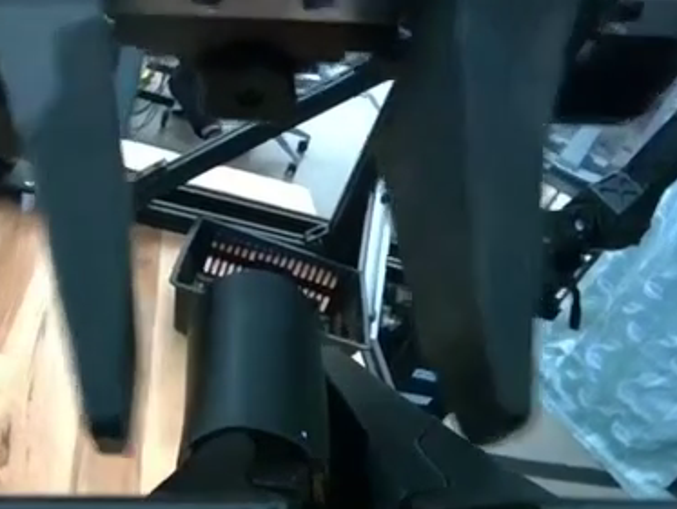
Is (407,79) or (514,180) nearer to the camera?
(514,180)

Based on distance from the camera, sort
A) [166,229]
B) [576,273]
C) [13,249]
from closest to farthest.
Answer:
[13,249], [166,229], [576,273]

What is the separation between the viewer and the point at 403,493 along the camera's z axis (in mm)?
61

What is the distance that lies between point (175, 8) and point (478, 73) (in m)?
0.06

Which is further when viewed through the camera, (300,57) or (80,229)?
(300,57)

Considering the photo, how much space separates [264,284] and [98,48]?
0.04 meters

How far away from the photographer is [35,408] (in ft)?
1.11

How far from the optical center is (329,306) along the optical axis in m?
0.54

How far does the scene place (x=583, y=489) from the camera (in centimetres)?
187.3

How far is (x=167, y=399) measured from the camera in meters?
0.39

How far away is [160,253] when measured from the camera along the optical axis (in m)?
0.53

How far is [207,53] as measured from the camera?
0.387 ft

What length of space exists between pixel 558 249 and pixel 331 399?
647 mm

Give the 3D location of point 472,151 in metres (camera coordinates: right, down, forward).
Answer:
(0.017, -0.013, 0.081)

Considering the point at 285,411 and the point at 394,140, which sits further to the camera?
the point at 394,140

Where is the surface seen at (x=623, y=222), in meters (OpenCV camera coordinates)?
(0.292, -0.032, 0.654)

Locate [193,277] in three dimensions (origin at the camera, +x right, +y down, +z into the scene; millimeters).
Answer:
(-124, 19, 492)

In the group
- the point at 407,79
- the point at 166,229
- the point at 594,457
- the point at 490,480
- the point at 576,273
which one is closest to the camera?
the point at 490,480

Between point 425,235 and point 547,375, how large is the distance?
7.676ft

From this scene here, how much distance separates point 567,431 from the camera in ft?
6.91

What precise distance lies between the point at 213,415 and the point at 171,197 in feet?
1.79

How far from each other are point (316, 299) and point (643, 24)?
426 mm

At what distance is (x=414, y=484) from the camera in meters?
0.06
